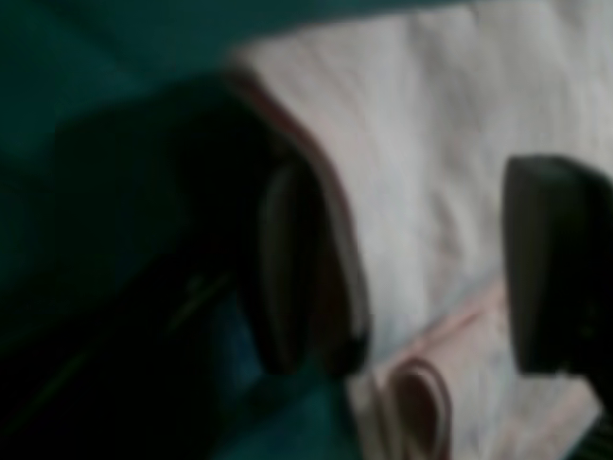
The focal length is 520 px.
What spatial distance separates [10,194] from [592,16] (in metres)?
0.226

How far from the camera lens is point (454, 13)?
0.168 metres

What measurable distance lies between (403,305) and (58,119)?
99 mm

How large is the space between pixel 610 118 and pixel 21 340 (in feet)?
0.798

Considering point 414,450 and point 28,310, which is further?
point 414,450

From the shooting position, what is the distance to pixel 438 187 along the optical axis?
0.169 meters

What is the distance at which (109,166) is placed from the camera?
0.123m

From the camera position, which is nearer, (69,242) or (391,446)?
(69,242)

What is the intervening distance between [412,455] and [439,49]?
14.2 centimetres

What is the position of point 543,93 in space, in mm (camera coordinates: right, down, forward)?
(97, -57, 197)

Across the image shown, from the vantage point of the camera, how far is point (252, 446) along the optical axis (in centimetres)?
15.1

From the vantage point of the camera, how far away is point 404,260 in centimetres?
15.6

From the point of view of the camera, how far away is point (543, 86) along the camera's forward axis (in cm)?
19.7

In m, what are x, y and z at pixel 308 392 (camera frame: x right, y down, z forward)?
(0.002, 0.049, 0.159)

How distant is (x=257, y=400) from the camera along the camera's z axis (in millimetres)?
151

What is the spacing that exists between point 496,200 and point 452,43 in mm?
59

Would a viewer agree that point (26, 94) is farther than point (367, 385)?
No

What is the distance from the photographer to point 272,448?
155 mm

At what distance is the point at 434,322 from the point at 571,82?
12.4 centimetres

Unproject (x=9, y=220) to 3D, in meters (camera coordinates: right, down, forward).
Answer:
(-0.055, -0.002, 0.115)

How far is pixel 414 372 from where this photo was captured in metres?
0.173
